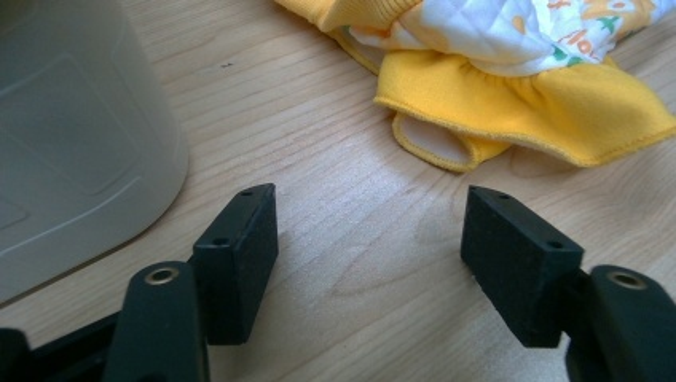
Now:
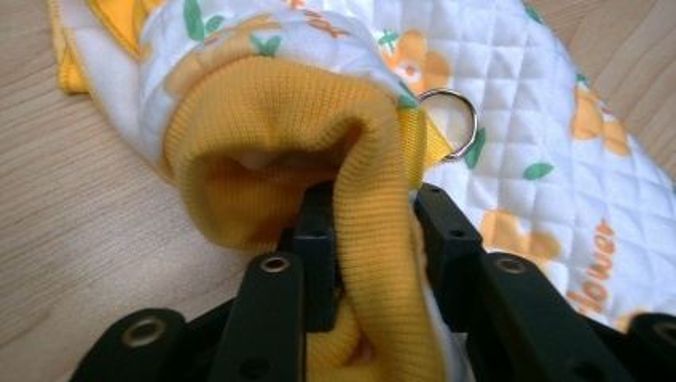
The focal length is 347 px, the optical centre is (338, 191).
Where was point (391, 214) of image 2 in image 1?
out of view
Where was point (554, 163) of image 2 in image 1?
out of view
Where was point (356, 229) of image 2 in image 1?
out of view
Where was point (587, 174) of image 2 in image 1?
out of view
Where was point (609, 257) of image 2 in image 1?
out of view
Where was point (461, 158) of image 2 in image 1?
out of view
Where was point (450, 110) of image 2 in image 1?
out of view
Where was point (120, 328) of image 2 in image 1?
on the gripper
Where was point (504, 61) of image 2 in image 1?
out of view
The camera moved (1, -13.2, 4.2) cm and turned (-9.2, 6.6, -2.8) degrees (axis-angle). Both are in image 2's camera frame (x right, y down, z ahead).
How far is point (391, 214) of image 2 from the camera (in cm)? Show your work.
Same point in image 1: out of view, so can't triangulate
Depth ~ 7.6 cm
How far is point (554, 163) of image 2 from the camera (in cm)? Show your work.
Same point in image 1: out of view, so can't triangulate
Depth ~ 10.6 cm
